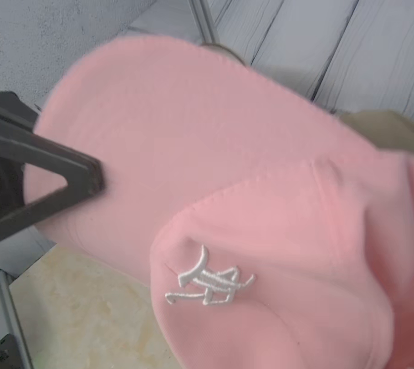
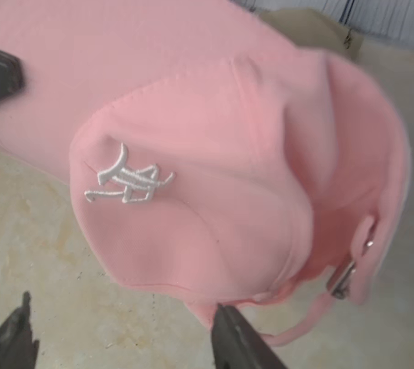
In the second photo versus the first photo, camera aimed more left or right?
right
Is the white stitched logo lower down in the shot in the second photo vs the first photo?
no
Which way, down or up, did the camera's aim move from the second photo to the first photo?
up
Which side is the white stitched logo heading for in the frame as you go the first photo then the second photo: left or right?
left
